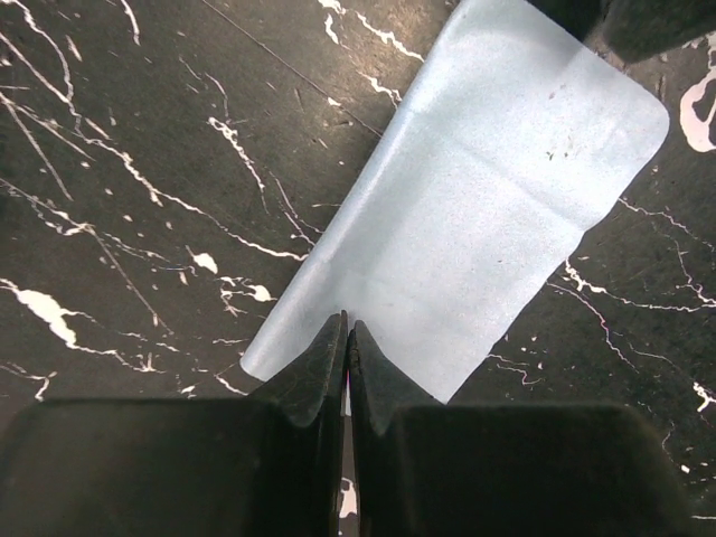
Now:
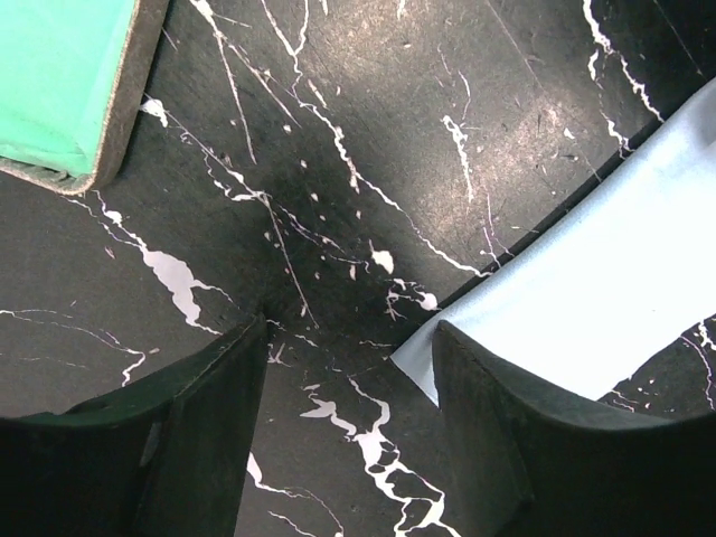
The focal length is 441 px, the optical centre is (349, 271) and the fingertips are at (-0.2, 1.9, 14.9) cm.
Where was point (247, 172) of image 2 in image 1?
[69, 209]
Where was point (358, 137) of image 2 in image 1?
[143, 157]
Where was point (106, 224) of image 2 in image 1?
out of view
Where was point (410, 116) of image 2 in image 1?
[179, 127]
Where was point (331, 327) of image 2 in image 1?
[184, 331]
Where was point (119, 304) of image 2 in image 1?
[14, 339]
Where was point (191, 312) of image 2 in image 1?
[69, 337]
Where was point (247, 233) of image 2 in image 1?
[87, 261]
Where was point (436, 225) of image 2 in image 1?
[240, 220]
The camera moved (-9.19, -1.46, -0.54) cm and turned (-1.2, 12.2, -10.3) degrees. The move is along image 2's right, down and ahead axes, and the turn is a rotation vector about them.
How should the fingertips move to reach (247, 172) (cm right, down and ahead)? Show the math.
Match in image 1: (69, 209)
Lens distortion: small
Corrected for the turn = (69, 209) rotated by (1.2, -12.2, 10.3) degrees = (-66, 120)
Parallax in x = -66 − 247 = -313 px
Pixels from centre = -66 − 349 = -415 px
Depth = (focal length × move right − pixels from centre × move ahead) / parallax = (441 × (-9.19) − (-415) × (-0.54)) / (-313) = (-4052.79 − 224.1) / (-313) = -4276.89 / (-313) = 13.7 cm
Right of the camera = (x − centre x) × depth / focal length = (247 − 349) × 13.7 / 441 = -3.2 cm
Down from the camera = (y − centre y) × depth / focal length = (172 − 271) × 13.7 / 441 = -3.1 cm
Offset = (right, down, depth) − fingertips = (-3.2, -3.1, 13.7) − (-0.2, 1.9, 14.9) = (-3.0, -5.0, -1.2) cm
Between the fingers? no
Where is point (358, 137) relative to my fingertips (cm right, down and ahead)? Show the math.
Match in image 1: (143, 157)
Lens distortion: small
Corrected for the turn = (143, 157) rotated by (1.2, -12.2, 10.3) degrees = (42, 82)
Parallax in x = 42 − 358 = -316 px
Pixels from centre = 42 − 349 = -307 px
Depth = (focal length × move right − pixels from centre × move ahead) / parallax = (441 × (-9.19) − (-307) × (-0.54)) / (-316) = (-4052.79 − 165.78) / (-316) = -4218.57 / (-316) = 13.3 cm
Right of the camera = (x − centre x) × depth / focal length = (358 − 349) × 13.3 / 441 = 0.3 cm
Down from the camera = (y − centre y) × depth / focal length = (137 − 271) × 13.3 / 441 = -4.0 cm
Offset = (right, down, depth) − fingertips = (0.3, -4.0, 13.3) − (-0.2, 1.9, 14.9) = (0.5, -5.9, -1.6) cm
Between the fingers? no
